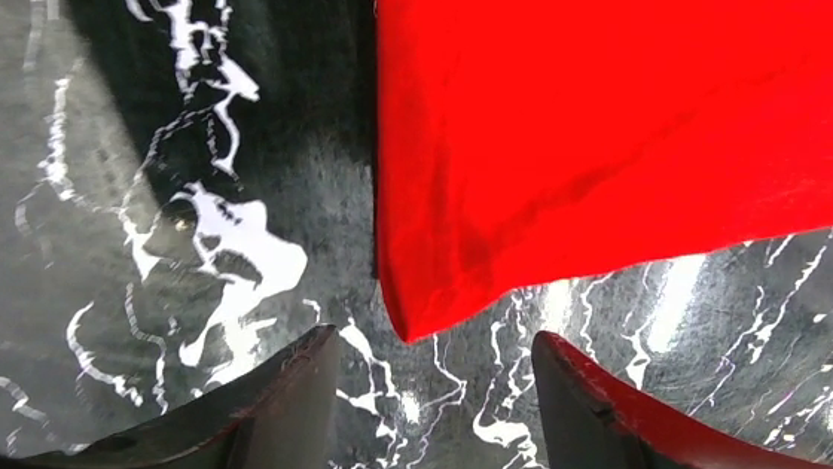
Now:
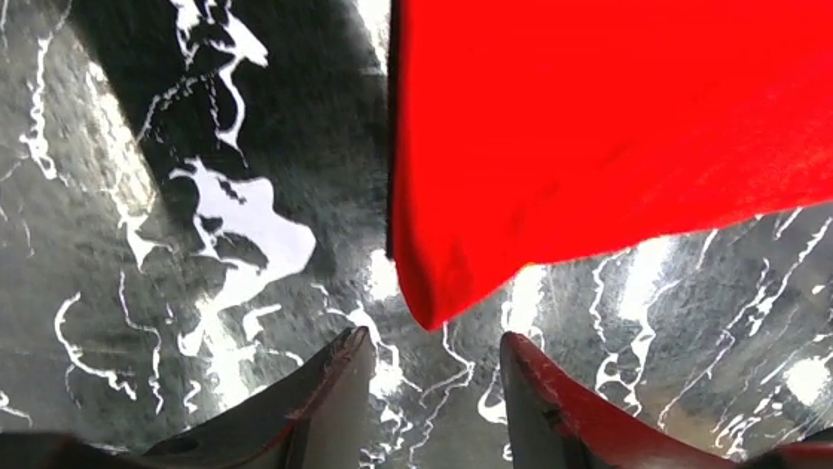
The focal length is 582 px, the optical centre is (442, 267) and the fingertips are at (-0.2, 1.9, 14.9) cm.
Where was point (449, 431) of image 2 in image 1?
[445, 449]
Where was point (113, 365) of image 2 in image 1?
[122, 371]
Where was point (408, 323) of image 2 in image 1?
[396, 339]
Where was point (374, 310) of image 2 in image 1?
[365, 327]
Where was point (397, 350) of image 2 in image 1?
[389, 366]
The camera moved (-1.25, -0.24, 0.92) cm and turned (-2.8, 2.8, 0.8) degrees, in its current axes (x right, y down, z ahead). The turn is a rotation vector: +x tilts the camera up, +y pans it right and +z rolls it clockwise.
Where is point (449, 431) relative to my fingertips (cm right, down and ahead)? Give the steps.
Same point in image 1: (445, 449)
Lens distortion: small
Corrected for the turn = (445, 449) rotated by (2.8, -2.8, -0.8) degrees = (419, 418)
Parallax in x = 419 - 449 = -30 px
Pixels from centre = 419 - 442 = -23 px
Depth = (focal length * move right - pixels from centre * move ahead) / parallax = (582 * (-1.25) - (-23) * 0.92) / (-30) = (-727.5 - (-21.16)) / (-30) = -706.34 / (-30) = 23.5 cm
Right of the camera = (x - centre x) * depth / focal length = (449 - 442) * 23.5 / 582 = 0.3 cm
Down from the camera = (y - centre y) * depth / focal length = (431 - 267) * 23.5 / 582 = 6.6 cm
Offset = (right, down, depth) - fingertips = (0.3, 6.6, 23.5) - (-0.2, 1.9, 14.9) = (0.5, 4.7, 8.6) cm
Between the fingers? no
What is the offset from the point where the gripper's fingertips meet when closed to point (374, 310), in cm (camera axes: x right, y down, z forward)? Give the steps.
Same point in image 1: (365, 327)
Lens distortion: small
Corrected for the turn = (365, 327) rotated by (2.8, -2.8, -0.8) degrees = (337, 300)
Parallax in x = 337 - 374 = -37 px
Pixels from centre = 337 - 442 = -105 px
Depth = (focal length * move right - pixels from centre * move ahead) / parallax = (582 * (-1.25) - (-105) * 0.92) / (-37) = (-727.5 - (-96.6)) / (-37) = -630.9 / (-37) = 17.1 cm
Right of the camera = (x - centre x) * depth / focal length = (374 - 442) * 17.1 / 582 = -2.0 cm
Down from the camera = (y - centre y) * depth / focal length = (310 - 267) * 17.1 / 582 = 1.3 cm
Offset = (right, down, depth) - fingertips = (-2.0, 1.3, 17.1) - (-0.2, 1.9, 14.9) = (-1.8, -0.6, 2.2) cm
Between the fingers? no
